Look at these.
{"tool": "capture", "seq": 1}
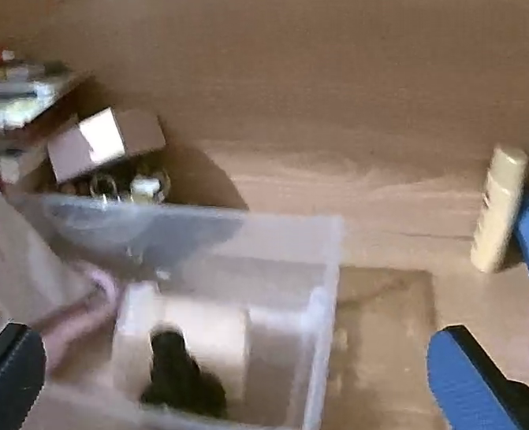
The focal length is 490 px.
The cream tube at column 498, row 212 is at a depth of 33 cm.
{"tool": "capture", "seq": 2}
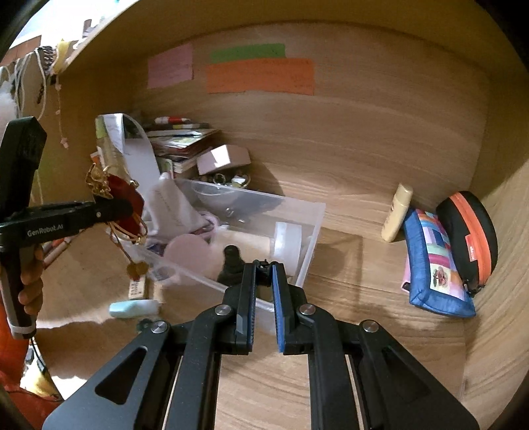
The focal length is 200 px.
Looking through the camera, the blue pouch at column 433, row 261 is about 18 cm away.
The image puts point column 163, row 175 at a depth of 28 cm.
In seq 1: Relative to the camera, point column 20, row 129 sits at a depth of 31 cm.
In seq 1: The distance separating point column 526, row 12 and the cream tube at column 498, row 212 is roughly 15 cm.
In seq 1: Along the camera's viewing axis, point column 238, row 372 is 23 cm out.
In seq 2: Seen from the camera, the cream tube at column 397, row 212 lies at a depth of 26 cm.
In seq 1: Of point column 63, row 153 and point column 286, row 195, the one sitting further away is point column 286, row 195.
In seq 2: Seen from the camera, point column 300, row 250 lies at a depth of 21 cm.
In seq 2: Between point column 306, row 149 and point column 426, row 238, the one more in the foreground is point column 426, row 238.
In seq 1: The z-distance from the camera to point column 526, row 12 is 29 cm.
